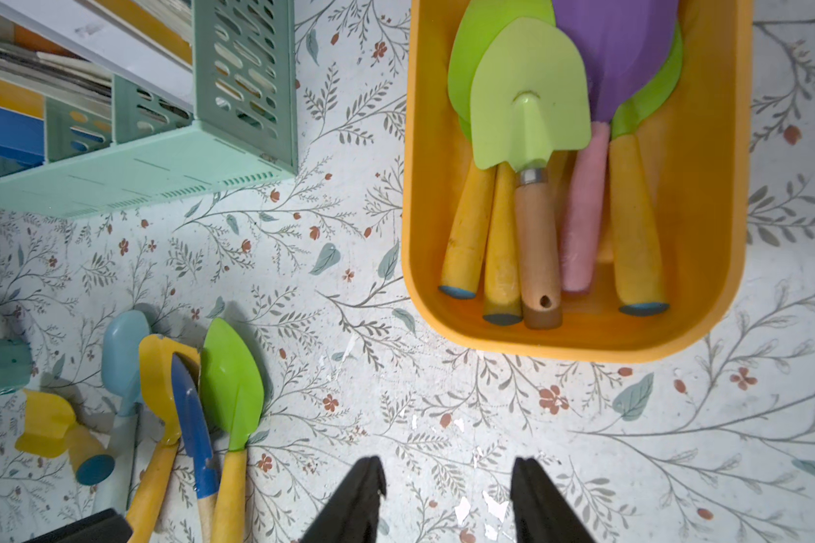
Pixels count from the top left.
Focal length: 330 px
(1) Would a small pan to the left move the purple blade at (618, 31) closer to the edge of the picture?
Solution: yes
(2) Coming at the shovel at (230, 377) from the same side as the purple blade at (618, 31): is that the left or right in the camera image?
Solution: right
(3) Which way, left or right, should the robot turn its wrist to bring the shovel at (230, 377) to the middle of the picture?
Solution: left
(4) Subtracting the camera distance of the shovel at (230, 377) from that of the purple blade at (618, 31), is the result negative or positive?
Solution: negative
